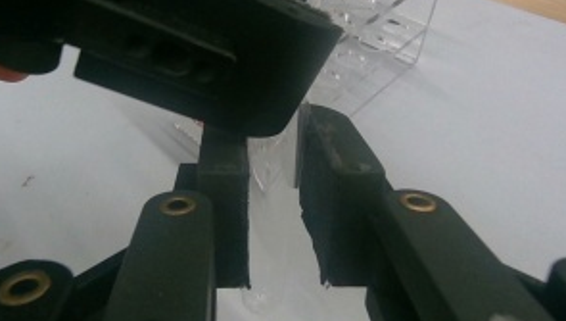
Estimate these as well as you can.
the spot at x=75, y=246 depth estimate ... 7.7 in
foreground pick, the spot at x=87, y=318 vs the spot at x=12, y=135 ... the spot at x=87, y=318
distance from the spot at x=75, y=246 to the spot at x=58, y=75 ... 5.8 in
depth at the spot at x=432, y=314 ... 2.3 in
